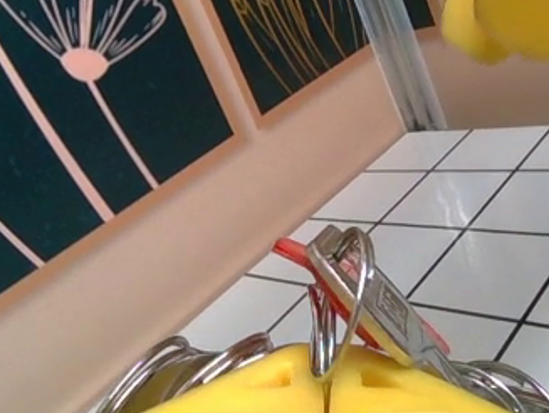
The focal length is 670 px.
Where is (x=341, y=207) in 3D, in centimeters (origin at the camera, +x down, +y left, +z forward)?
(0.0, -7.2, 71.3)

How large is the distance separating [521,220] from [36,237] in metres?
0.41

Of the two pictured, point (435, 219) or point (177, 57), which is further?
point (177, 57)

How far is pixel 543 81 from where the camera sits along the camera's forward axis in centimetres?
73.5

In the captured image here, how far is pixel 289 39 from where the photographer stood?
2.470ft

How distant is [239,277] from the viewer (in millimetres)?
682

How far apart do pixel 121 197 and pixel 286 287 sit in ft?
0.57

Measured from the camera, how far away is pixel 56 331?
0.59 meters

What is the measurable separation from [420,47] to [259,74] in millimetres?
238

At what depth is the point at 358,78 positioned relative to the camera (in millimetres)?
827

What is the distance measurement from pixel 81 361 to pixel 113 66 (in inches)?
10.48

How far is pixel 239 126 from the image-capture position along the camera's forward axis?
711 millimetres

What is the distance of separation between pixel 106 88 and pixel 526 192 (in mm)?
393

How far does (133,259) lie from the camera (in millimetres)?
639

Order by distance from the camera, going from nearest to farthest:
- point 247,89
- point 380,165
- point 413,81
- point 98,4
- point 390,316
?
point 390,316 < point 98,4 < point 247,89 < point 380,165 < point 413,81

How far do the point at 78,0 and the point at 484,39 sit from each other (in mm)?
526

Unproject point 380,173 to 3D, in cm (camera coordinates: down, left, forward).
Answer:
(-3.8, -12.0, 74.7)

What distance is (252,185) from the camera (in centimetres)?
72.4

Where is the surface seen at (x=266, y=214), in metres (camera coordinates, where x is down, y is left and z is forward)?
(0.007, 0.008, 0.737)

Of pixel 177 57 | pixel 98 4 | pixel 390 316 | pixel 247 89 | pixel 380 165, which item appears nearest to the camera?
pixel 390 316

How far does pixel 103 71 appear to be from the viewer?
24.08 inches

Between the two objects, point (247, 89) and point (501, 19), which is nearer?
point (501, 19)

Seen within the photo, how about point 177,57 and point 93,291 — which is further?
point 177,57
